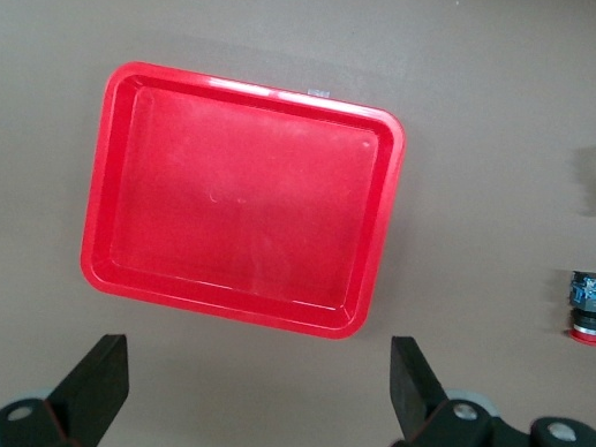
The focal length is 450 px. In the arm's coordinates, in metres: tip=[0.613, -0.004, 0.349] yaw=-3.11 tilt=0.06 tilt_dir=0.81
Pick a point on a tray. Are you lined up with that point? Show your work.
Tray: pixel (243, 311)
Where the gripper would land: (292, 190)
Gap right in the image ~ -0.056 m
Gap up in the image ~ -0.133 m
Image right, in the arm's axes = (cos(yaw), sin(yaw)) = (cos(-3.11), sin(-3.11)) = (-1.000, -0.032)
Image up, in the arm's axes = (-sin(yaw), cos(yaw)) = (0.032, -1.000)
Move = gap right * image right + gap up * image up = -0.056 * (-1.000, -0.032) + (-0.133) * (0.032, -1.000) = (0.052, 0.135) m
Goal = tip + move = (0.613, -0.004) + (0.052, 0.135) = (0.665, 0.131) m
Distance to move = sqrt(0.052**2 + 0.135**2) = 0.145 m
Lined up (within 0.02 m)? 0.145 >= 0.02, so no
